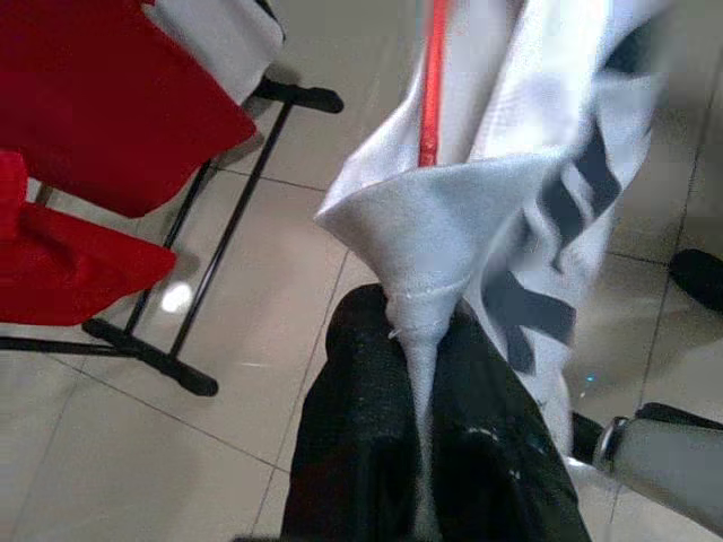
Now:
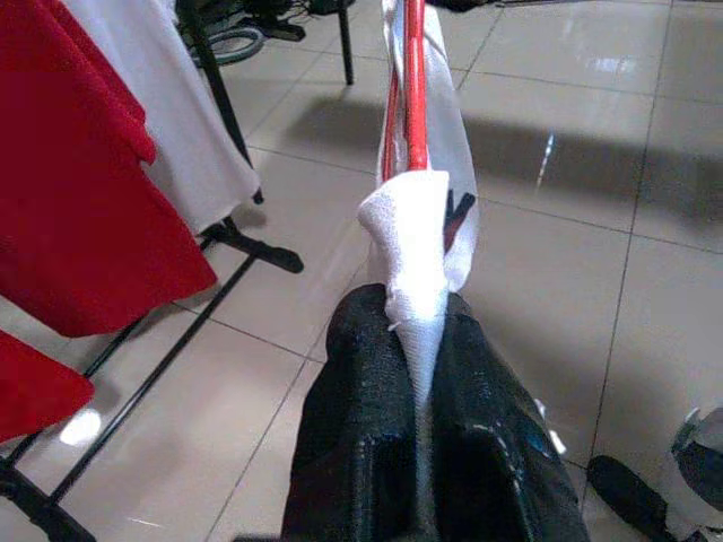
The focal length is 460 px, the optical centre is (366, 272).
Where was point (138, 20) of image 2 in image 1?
out of view
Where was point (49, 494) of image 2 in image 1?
[167, 352]
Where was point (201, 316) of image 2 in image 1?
[252, 177]
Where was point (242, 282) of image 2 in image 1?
[284, 133]
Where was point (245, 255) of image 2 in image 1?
[281, 104]
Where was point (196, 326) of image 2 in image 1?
[249, 189]
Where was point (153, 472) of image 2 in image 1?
[247, 324]
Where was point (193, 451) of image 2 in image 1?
[277, 302]
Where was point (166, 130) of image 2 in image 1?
out of view
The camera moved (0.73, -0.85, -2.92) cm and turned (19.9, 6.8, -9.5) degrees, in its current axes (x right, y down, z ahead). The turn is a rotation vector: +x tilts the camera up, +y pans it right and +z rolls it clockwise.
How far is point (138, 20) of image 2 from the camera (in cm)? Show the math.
In image 1: out of view, so can't triangulate
Depth by eye: about 64.4 cm
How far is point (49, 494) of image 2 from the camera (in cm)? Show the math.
In image 1: (167, 352)
Lens distortion: small
With the camera's turn undone = (167, 352) rotated by (-19.9, -6.8, 9.5) degrees = (40, 498)
Shift in x = 40 - 49 = -9 px, too small to triangulate
Depth by eye: about 84.3 cm
